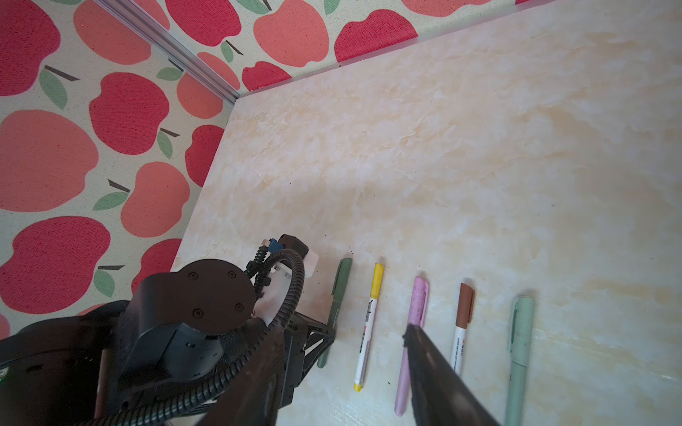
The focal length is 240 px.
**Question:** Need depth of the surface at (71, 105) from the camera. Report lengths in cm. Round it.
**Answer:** Approx. 50 cm

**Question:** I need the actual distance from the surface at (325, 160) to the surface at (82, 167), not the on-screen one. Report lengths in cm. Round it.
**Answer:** Approx. 54 cm

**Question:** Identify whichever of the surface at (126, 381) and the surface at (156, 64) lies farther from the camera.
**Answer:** The surface at (156, 64)

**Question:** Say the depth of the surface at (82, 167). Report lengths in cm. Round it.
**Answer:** Approx. 52 cm

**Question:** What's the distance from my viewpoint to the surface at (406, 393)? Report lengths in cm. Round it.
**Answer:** Approx. 26 cm

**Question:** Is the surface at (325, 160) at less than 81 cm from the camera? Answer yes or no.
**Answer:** Yes

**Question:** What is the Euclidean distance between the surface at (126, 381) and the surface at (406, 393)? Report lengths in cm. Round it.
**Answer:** Approx. 25 cm

